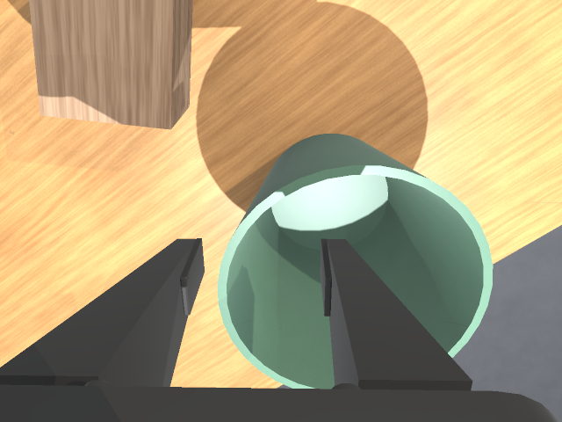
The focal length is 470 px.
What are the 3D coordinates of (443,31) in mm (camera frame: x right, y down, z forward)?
(70, -78, 204)

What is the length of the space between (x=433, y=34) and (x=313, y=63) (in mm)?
53

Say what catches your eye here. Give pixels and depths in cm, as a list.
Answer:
- block (113,60): 16.9 cm
- cup (378,226): 23.6 cm

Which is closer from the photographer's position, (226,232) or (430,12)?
(430,12)

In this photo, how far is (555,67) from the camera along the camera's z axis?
21.1 centimetres

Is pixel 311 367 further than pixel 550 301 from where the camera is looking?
No

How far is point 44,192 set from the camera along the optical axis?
23.4 cm

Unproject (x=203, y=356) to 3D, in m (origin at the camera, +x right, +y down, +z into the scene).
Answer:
(-0.046, 0.086, 0.277)

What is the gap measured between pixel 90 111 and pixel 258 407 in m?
0.152

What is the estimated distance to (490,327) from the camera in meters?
1.229

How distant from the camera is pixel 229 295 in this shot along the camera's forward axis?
6.32 inches

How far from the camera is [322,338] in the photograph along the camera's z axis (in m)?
0.194

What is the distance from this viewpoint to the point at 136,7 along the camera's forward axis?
6.36 inches

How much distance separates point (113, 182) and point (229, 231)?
0.062 meters

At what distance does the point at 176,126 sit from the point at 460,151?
0.446 ft

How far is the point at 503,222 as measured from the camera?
24.3cm

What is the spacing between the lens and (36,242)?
0.804 ft

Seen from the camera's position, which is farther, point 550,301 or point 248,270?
point 550,301
